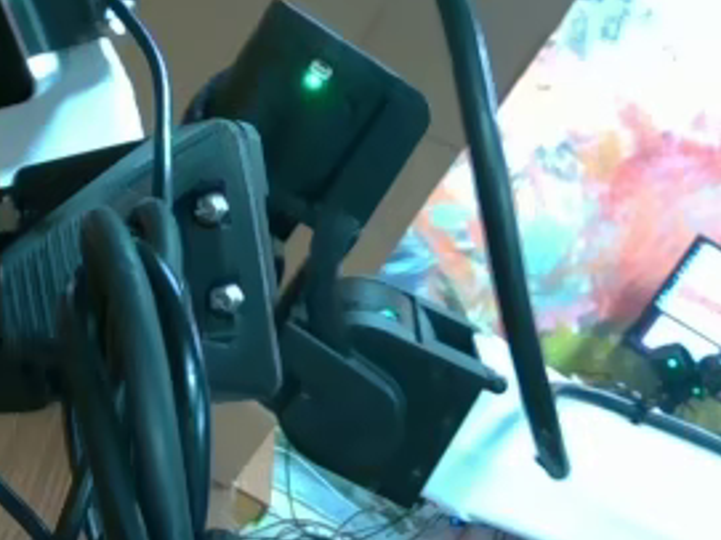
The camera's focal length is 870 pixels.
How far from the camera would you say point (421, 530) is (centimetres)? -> Depth: 279.7 centimetres.
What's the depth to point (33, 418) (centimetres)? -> About 83.2 centimetres from the camera.
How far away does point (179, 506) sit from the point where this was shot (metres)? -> 0.083 metres from the camera.
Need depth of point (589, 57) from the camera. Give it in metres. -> About 2.491 metres from the camera.
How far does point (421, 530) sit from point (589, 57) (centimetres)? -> Roughly 148.3 centimetres.
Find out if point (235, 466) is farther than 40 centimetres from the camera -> yes
